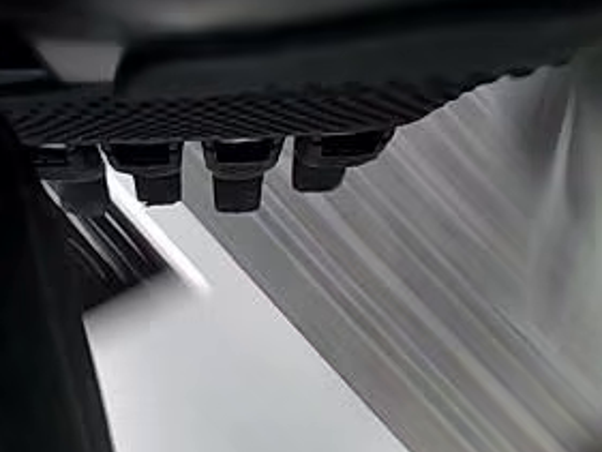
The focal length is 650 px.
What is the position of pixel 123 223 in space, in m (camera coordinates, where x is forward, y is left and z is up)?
(0.570, 0.158, 0.003)

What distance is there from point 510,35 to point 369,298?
0.564 meters

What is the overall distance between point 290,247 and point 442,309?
15.0 cm

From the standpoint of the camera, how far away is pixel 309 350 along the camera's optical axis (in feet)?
2.175

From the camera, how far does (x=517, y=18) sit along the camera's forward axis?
0.191 feet

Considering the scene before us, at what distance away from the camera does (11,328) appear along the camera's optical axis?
0.048 meters

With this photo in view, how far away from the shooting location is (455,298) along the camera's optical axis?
23.51 inches

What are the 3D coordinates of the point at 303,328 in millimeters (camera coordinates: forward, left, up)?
(638, -2, -101)

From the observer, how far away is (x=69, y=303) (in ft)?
0.188

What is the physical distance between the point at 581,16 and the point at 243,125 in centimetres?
3.7

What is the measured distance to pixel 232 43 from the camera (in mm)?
56

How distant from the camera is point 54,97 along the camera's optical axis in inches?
2.37

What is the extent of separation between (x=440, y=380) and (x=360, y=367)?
0.236ft

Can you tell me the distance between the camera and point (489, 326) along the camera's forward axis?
0.592 metres

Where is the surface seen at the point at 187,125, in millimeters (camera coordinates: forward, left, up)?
(77, 13, 11)

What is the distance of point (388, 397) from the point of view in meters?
0.622

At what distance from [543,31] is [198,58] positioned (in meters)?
0.028
